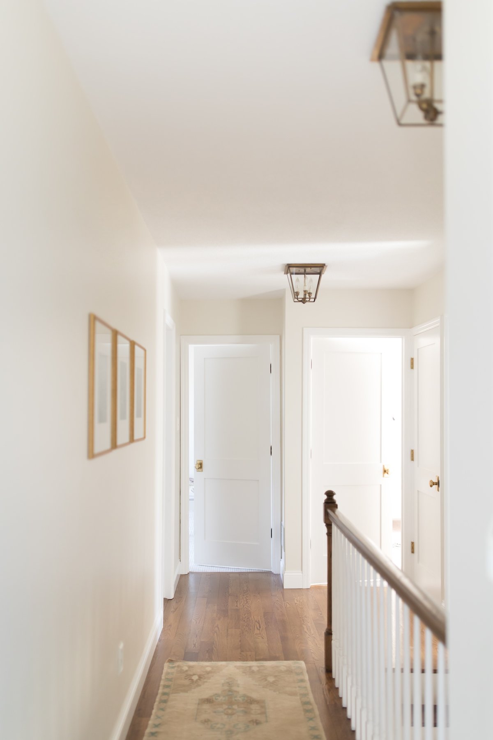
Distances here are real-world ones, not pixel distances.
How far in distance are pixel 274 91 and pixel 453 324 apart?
1264 millimetres

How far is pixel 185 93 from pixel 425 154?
1019mm

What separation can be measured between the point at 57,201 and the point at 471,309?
1172 mm

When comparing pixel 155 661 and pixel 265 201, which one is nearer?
pixel 265 201

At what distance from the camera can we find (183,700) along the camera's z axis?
3.11 m

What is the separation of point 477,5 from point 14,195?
96cm

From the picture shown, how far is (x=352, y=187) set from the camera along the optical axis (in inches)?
110

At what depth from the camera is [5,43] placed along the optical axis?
127 centimetres

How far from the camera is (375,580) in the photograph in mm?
2371

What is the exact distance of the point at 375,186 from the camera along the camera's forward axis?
2773mm

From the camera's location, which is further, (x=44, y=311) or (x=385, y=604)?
(x=385, y=604)

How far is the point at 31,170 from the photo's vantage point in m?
1.43

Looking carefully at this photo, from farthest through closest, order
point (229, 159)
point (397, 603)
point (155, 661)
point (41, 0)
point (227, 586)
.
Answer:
point (227, 586) → point (155, 661) → point (229, 159) → point (397, 603) → point (41, 0)

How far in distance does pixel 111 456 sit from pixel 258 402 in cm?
325

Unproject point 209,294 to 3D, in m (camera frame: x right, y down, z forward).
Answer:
(-0.32, -0.66, 5.30)

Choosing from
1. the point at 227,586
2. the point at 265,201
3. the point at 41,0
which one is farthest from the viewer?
the point at 227,586

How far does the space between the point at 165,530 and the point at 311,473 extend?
142cm

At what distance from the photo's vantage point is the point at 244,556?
5.65 m

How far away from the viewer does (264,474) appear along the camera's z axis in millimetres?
5629

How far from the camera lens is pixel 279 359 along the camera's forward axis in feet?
18.3

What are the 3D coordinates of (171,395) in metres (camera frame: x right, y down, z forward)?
(-0.60, 0.21, 4.87)

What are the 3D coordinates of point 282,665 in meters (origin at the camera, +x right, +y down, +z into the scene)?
(0.21, 1.71, 3.52)

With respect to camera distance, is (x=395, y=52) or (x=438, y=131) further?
(x=438, y=131)
